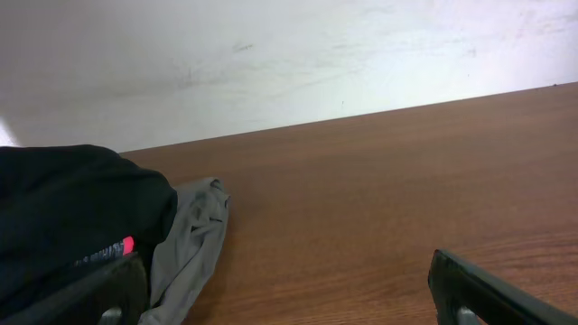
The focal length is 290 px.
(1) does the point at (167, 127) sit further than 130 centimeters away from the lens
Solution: No.
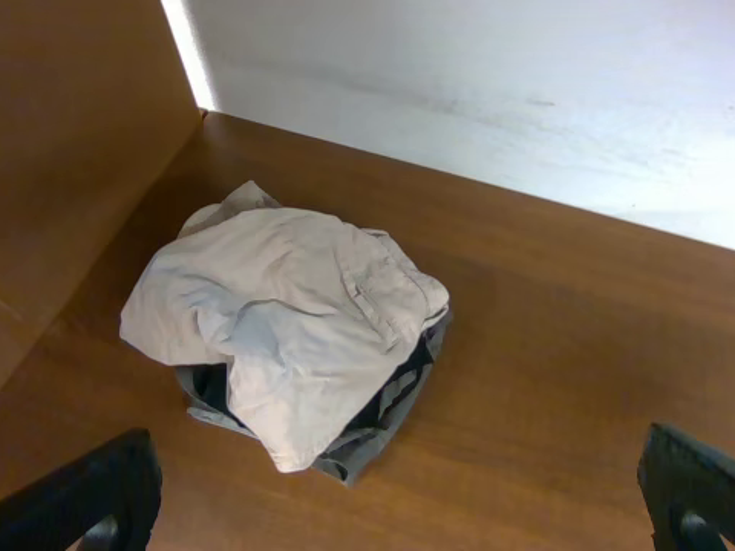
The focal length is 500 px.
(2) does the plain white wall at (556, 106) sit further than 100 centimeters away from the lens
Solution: No.
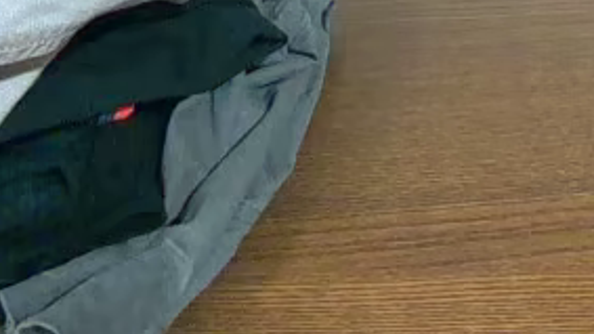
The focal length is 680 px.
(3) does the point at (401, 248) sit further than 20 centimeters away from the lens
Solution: Yes.
